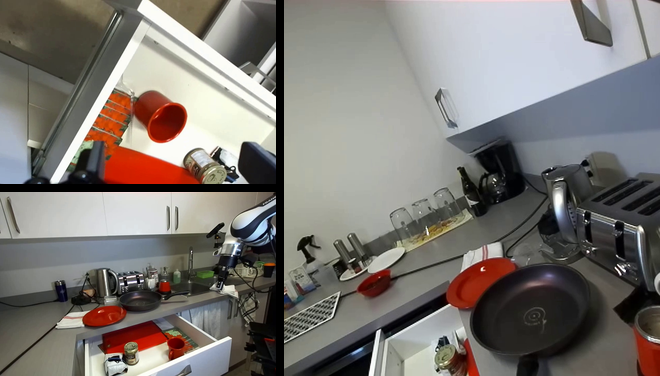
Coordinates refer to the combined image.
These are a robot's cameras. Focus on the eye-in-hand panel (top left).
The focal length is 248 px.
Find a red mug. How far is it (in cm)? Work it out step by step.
Position in the image: (167, 121)
Endpoints: (134, 104), (181, 131)
Apparent span = sqrt((181 - 134)**2 + (131 - 104)**2) = 54 px
Actual span ~ 12.0 cm
Depth = focal length * actual span / apparent span = 248 * 12.0 / 54 = 55.1 cm
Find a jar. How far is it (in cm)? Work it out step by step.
Position in the image: (205, 169)
Endpoints: (195, 177), (214, 160)
Apparent span = sqrt((214 - 195)**2 + (177 - 160)**2) = 25 px
Actual span ~ 6.6 cm
Depth = focal length * actual span / apparent span = 248 * 6.6 / 25 = 65.5 cm
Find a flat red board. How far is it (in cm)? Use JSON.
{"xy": [149, 175], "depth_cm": 65.8}
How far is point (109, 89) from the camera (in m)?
0.41
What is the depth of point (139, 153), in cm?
61.9
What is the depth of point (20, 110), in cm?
71.2
